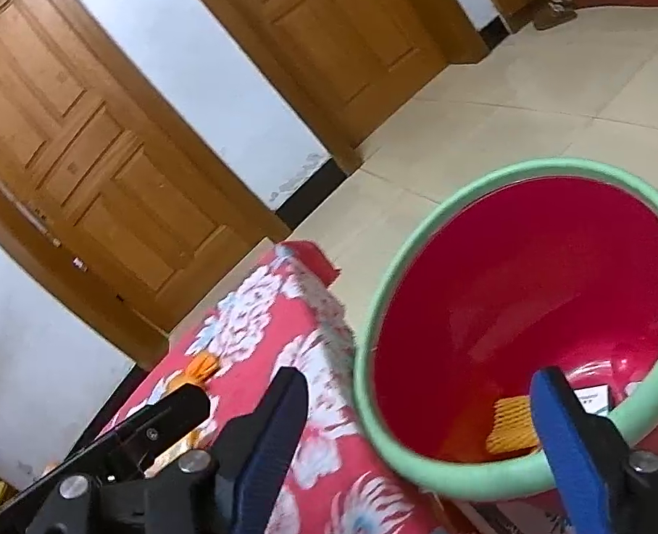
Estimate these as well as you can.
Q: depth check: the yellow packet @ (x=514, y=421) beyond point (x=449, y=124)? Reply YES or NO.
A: NO
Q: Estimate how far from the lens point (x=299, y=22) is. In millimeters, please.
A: 1888 millimeters
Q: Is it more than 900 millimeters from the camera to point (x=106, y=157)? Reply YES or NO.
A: YES
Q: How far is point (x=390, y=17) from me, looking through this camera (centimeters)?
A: 201.1 centimeters
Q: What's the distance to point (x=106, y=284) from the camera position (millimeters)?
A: 2096 millimeters
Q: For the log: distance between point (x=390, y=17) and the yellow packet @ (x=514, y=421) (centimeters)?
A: 216.6 centimeters
